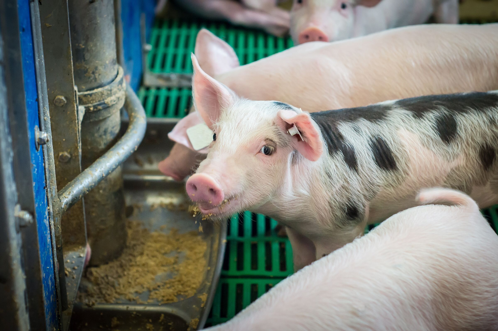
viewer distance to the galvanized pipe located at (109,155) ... 1.20m
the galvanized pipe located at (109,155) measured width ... 0.03m
